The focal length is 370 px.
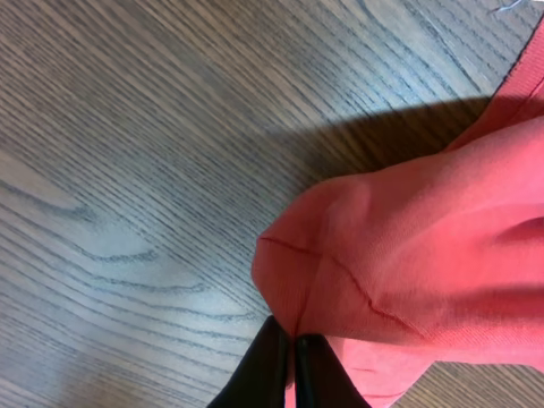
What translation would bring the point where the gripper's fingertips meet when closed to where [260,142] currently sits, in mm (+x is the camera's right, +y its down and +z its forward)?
(-10, -62, 76)

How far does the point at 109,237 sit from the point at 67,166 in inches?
1.53

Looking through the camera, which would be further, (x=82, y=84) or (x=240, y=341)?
(x=240, y=341)

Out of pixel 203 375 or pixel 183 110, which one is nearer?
pixel 183 110

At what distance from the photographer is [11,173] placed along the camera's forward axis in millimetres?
177

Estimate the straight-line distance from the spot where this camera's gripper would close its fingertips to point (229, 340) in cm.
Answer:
12.3

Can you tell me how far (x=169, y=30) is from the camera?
156mm

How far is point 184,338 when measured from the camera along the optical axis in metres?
0.207

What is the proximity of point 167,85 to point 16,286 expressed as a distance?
0.434 feet

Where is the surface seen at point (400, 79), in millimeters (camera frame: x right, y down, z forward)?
(57, -55, 161)

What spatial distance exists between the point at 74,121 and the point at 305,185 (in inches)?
4.27

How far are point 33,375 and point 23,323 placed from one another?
0.035 metres

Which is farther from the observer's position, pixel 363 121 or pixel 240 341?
pixel 240 341

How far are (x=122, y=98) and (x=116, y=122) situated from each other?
0.038 feet

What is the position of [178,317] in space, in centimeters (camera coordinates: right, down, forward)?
(-5.1, 6.2, 20.3)

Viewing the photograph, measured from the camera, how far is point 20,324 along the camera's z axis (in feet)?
0.671

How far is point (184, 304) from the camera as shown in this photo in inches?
7.86

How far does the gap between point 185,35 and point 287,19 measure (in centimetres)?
4.3

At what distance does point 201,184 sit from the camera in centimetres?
17.8

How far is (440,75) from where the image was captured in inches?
6.29

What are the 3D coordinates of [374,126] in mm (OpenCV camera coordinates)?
(47, -36, 168)

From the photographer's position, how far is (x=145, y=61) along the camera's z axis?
16.1 cm

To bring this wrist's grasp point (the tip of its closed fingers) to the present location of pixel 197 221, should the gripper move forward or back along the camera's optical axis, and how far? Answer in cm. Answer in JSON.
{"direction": "forward", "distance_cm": 8.9}

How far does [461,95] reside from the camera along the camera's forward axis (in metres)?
0.163

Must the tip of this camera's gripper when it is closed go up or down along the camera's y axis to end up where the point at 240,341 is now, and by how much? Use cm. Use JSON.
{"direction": "down", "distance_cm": 4.3}
